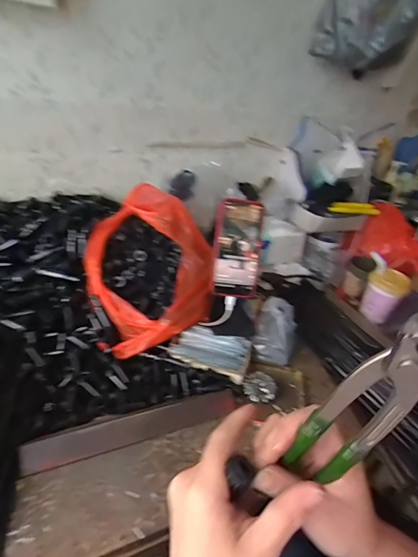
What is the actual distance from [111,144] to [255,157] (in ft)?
1.22

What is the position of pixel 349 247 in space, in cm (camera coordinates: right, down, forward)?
(40.0, -8.8, 99.1)

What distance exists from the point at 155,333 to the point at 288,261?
1.451 feet

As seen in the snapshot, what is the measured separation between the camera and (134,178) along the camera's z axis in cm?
82.3

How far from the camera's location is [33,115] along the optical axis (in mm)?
695

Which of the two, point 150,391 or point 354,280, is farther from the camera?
point 354,280

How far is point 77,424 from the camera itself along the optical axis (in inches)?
18.70

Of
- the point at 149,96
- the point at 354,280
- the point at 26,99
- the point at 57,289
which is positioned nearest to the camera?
the point at 57,289

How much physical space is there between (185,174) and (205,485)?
25.25 inches

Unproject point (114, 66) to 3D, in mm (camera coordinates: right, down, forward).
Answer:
(-191, -430, 706)

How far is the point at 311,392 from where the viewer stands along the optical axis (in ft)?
1.92

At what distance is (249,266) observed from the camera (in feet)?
2.00

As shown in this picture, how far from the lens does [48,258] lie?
628 mm

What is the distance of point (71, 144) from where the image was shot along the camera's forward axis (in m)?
0.75

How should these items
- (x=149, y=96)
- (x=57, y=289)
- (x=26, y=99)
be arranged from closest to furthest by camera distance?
1. (x=57, y=289)
2. (x=26, y=99)
3. (x=149, y=96)

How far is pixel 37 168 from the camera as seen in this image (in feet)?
2.44

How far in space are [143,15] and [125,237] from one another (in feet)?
1.43

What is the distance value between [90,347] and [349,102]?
36.42 inches

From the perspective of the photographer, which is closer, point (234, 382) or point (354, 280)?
point (234, 382)

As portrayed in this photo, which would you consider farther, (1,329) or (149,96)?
(149,96)

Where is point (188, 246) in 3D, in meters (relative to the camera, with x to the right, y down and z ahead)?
(-0.037, -0.057, 0.623)

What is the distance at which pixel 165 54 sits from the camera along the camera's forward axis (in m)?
0.73

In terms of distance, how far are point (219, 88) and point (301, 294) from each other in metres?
0.52
